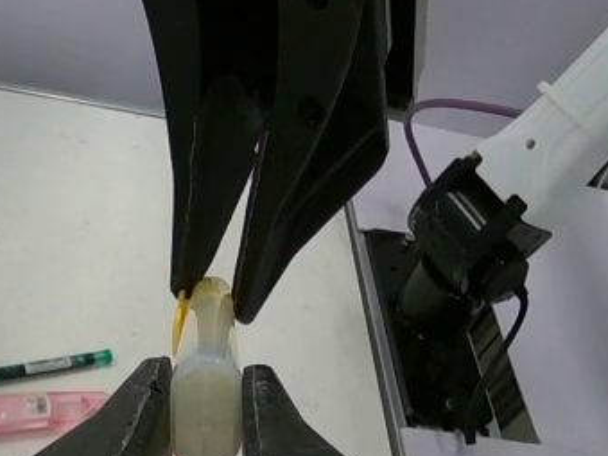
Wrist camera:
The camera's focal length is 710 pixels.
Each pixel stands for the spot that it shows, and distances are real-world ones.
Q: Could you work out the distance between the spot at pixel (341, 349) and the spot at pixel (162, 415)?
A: ~0.451m
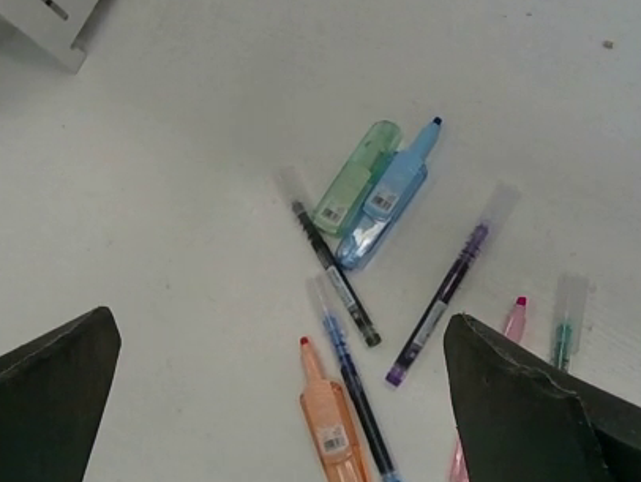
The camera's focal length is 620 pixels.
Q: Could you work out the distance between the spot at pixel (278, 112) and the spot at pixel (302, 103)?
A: ~0.019m
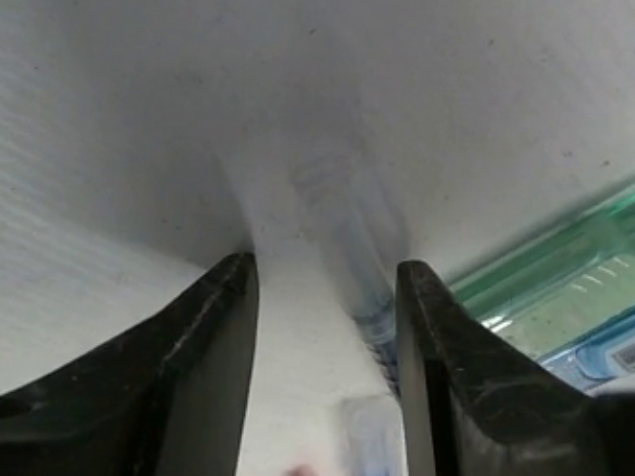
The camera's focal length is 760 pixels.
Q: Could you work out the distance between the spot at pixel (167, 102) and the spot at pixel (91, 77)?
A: ~0.012m
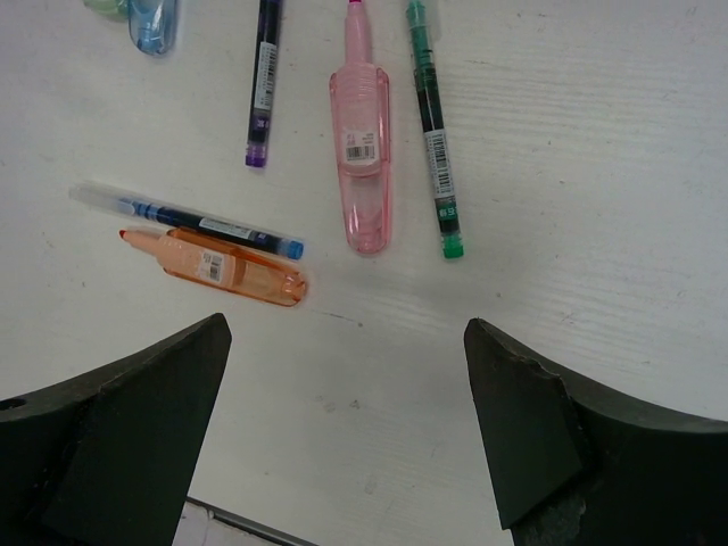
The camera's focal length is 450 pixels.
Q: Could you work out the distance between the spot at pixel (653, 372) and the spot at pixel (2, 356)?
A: ~0.413m
